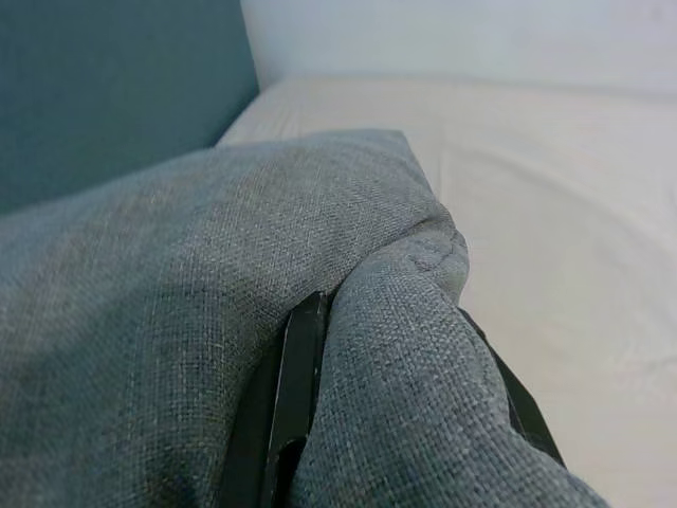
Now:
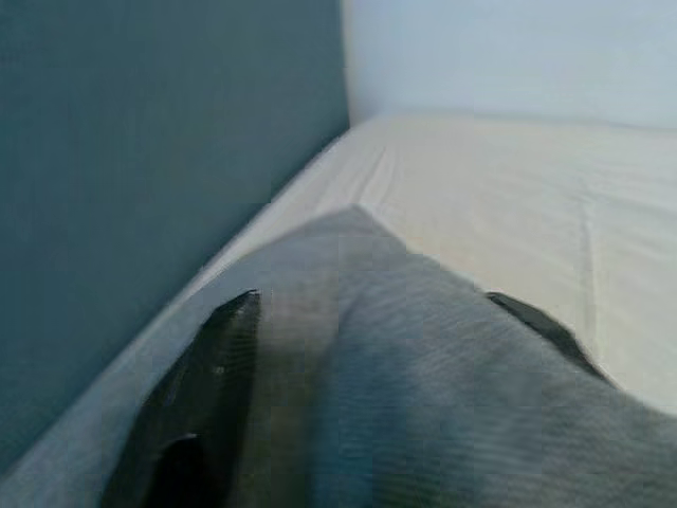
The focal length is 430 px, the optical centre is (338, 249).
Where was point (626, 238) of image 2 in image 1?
[473, 187]
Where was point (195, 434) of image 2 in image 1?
on the gripper
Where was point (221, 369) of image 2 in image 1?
on the gripper
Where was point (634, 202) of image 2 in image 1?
[485, 152]
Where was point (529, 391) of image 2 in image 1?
on the gripper
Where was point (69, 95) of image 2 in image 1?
out of view
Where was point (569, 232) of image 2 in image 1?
[434, 183]
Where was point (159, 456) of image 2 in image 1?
on the gripper
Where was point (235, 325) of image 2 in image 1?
on the gripper
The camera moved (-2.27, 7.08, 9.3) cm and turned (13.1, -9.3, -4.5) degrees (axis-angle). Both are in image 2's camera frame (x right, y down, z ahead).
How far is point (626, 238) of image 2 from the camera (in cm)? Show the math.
Same point in image 1: (473, 187)
Lens distortion: small
Corrected for the turn = (473, 187) rotated by (-13.1, 9.3, 4.5) degrees = (555, 299)
Shift in x = 555 - 626 = -71 px
Pixels from centre = 555 - 338 = 217 px
Depth = (focal length * move right - pixels from centre * move ahead) / shift = (430 * (-2.27) - 217 * 9.3) / (-71) = (-976.1 - 2018.1) / (-71) = -2994.2 / (-71) = 42.2 cm
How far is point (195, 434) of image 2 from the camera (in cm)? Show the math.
Same point in image 1: it moves with the camera, so can't triangulate
Depth ≈ 6.9 cm
